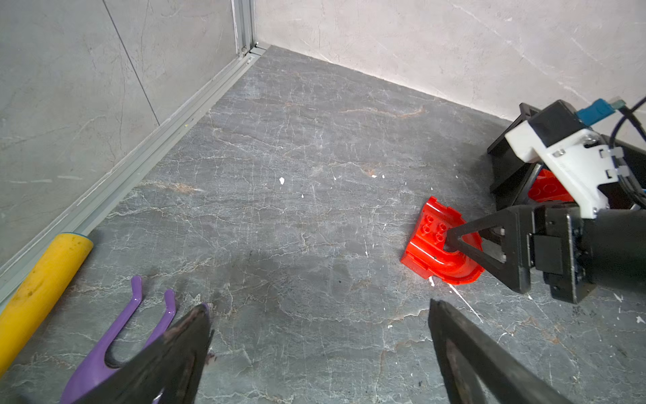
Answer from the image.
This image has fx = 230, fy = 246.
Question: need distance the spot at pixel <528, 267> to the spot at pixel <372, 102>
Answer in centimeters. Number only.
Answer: 33.7

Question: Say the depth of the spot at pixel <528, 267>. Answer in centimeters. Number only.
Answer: 18.2

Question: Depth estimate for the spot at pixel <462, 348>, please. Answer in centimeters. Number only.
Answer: 7.4

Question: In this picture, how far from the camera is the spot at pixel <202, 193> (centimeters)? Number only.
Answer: 26.3

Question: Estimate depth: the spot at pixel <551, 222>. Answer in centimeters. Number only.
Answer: 17.1

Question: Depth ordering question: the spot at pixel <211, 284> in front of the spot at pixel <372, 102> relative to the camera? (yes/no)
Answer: Yes.

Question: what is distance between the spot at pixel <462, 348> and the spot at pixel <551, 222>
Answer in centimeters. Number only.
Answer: 16.2

